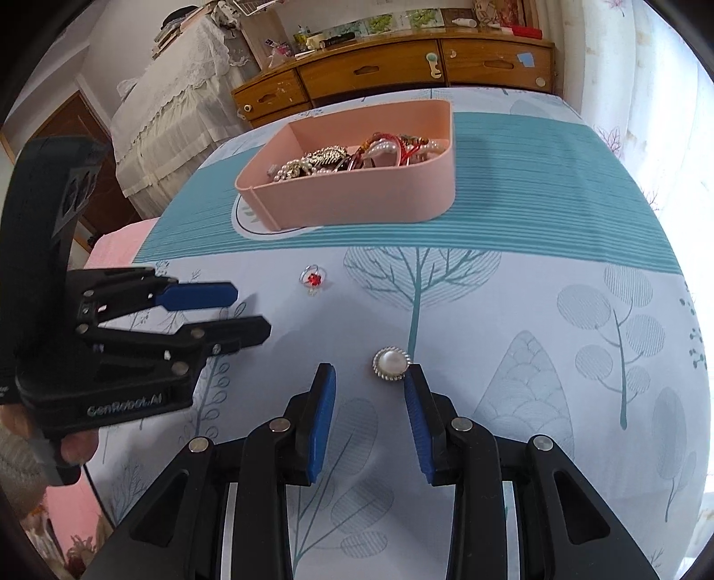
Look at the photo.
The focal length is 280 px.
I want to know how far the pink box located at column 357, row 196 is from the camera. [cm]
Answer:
Approximately 19.1 centimetres
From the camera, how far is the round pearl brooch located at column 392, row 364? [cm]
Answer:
Approximately 14.4 centimetres
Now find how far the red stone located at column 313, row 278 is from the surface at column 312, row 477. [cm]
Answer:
Approximately 14.7 centimetres
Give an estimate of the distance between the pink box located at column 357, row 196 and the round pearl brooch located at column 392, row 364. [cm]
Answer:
Approximately 12.1 centimetres
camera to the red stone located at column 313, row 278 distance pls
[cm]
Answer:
Approximately 19.4 centimetres
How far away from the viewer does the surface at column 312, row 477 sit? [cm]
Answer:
Approximately 6.5 centimetres
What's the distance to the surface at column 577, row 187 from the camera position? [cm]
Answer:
Approximately 18.3 centimetres
